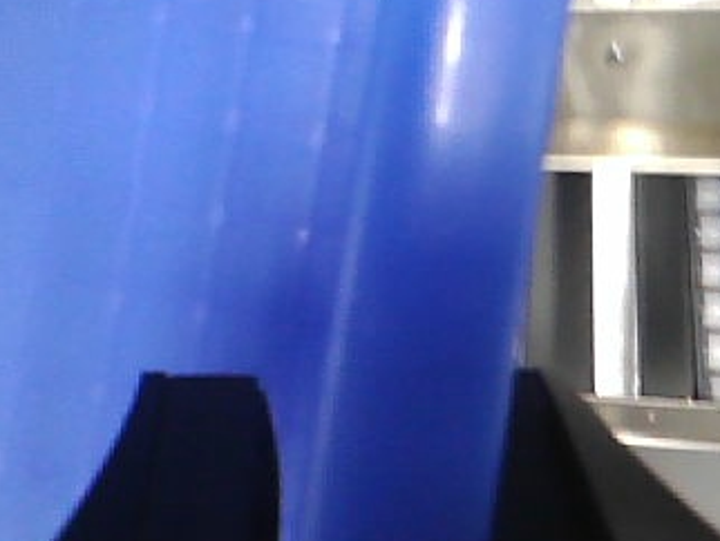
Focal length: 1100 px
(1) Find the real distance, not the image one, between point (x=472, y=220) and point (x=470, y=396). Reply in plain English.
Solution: distance from point (x=472, y=220) to point (x=470, y=396) is roughly 0.6 inches
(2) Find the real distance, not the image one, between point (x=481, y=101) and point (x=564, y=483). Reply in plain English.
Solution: distance from point (x=481, y=101) to point (x=564, y=483) is roughly 1.3 inches
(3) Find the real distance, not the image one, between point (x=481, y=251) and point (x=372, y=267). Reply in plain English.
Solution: distance from point (x=481, y=251) to point (x=372, y=267) is roughly 0.4 inches
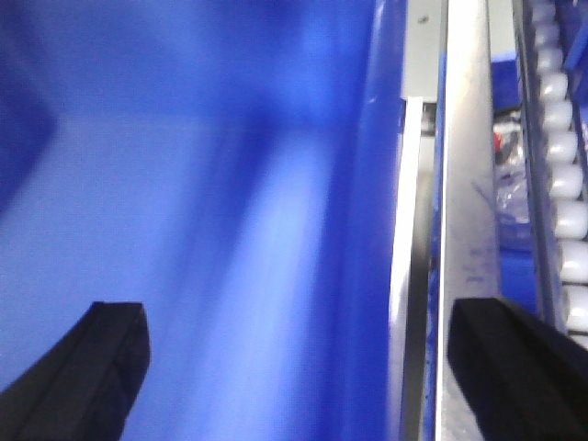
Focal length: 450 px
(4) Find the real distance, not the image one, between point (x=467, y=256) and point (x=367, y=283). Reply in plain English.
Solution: distance from point (x=467, y=256) to point (x=367, y=283) is roughly 6.7 inches
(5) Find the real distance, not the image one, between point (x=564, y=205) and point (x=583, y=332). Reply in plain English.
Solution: distance from point (x=564, y=205) to point (x=583, y=332) is roughly 4.2 inches
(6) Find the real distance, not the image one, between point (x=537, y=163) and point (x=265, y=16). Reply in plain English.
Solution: distance from point (x=537, y=163) to point (x=265, y=16) is roughly 10.3 inches
